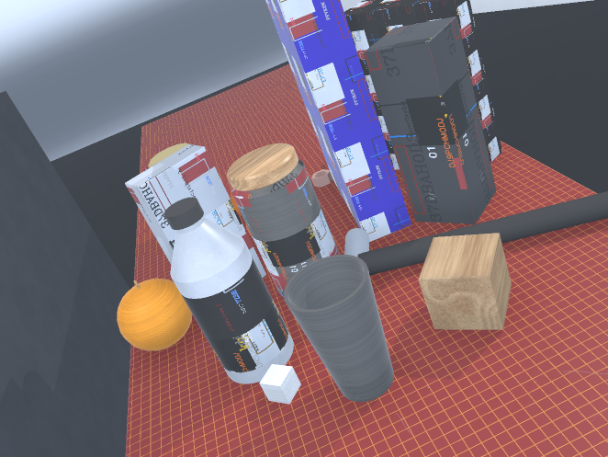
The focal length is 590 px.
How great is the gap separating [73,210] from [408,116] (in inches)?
45.26

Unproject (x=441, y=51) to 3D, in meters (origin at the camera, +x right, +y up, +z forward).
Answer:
(0.131, 0.169, 0.557)

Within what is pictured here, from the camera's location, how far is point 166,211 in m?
0.500

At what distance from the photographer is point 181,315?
0.623m

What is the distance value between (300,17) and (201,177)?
7.52 inches

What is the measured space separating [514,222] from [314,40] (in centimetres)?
26.3

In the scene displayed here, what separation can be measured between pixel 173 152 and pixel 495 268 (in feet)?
1.607

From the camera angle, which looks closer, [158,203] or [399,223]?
[158,203]

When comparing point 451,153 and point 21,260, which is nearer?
point 451,153

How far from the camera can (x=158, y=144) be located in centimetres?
131.8

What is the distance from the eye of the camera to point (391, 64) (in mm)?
574

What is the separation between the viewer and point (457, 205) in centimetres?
63.2

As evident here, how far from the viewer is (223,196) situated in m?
0.645

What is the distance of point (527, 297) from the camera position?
51.4cm

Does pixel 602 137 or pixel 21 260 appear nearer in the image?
pixel 21 260

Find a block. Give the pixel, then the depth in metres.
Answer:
(280,383), 0.503 metres

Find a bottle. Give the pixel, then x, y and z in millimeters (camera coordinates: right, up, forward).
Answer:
[226,294], at (-65, -55, 503)

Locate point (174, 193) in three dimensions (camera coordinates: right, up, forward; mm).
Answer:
(-131, 36, 609)

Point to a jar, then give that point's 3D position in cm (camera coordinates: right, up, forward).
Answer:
(280, 211), at (-2.2, 1.7, 57.0)

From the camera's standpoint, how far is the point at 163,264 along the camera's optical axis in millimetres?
819

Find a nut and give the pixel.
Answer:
(321, 177)
